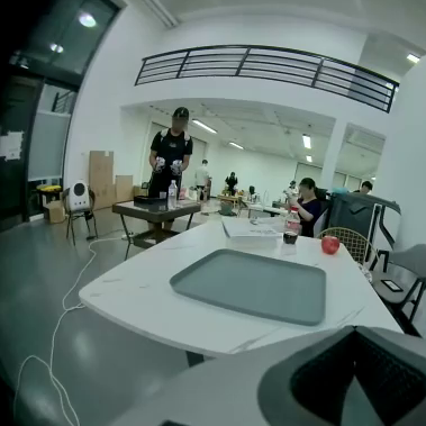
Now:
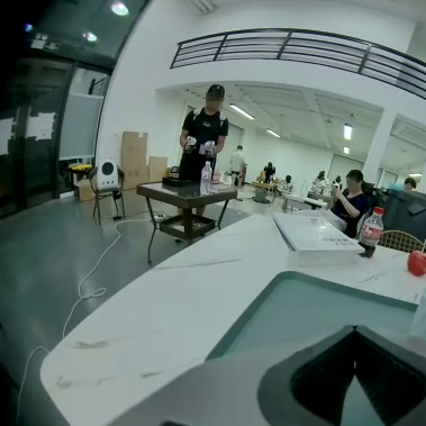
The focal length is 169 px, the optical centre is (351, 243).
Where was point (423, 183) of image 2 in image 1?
[376, 185]
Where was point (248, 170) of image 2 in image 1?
[213, 183]
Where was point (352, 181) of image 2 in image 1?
[304, 188]
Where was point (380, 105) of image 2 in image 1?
[332, 115]
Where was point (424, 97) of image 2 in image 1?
[374, 105]
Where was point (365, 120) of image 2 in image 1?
[323, 130]
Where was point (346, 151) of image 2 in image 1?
[309, 159]
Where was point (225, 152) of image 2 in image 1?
[190, 168]
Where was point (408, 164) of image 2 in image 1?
[369, 168]
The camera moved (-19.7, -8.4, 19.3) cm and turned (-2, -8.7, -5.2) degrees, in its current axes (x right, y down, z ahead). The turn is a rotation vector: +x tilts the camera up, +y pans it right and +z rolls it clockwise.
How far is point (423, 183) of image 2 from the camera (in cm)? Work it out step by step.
In image 1: (376, 185)
Lens distortion: too large to triangulate
Estimated depth ≈ 254.9 cm
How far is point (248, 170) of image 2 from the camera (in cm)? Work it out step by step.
In image 1: (213, 183)
Lens distortion: too large to triangulate
Estimated depth ≈ 456.9 cm
